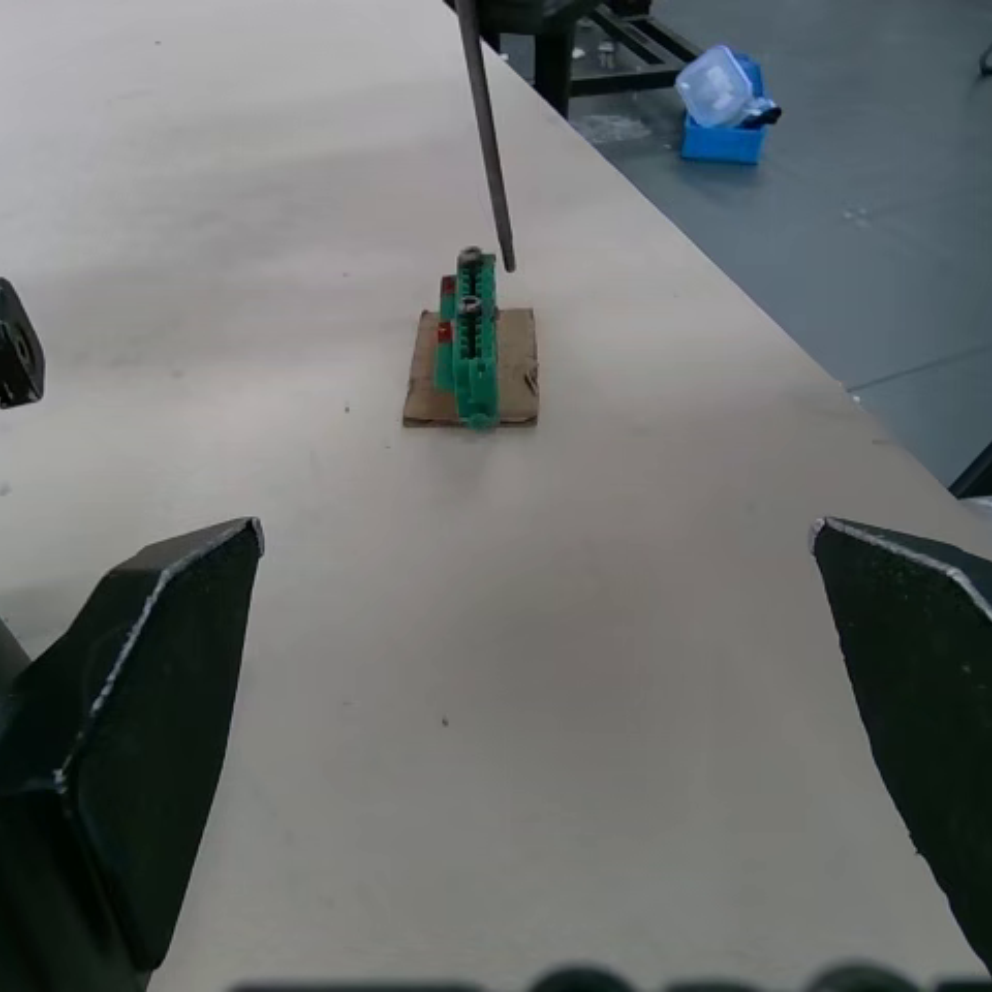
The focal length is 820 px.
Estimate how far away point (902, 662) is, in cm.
8.3
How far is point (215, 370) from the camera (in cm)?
18.2
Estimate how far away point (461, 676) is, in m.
0.12
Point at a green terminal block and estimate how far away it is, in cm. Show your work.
Position in the image: (468, 300)
Endpoints: (438, 338), (494, 337)
Apparent size = √((494 − 438)² + (338 − 337)²) = 56 px
True size ≈ 1.2 cm
Depth = focal length × true size ÷ apparent size = 820 × 1.2 ÷ 56 = 17.6 cm
